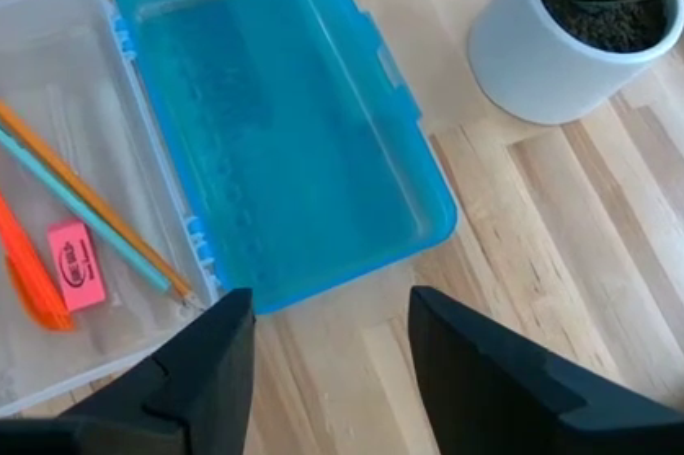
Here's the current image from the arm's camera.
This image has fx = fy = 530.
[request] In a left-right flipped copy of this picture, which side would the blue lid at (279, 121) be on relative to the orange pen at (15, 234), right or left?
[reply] Left
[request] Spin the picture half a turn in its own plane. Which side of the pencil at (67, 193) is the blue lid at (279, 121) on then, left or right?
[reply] Left
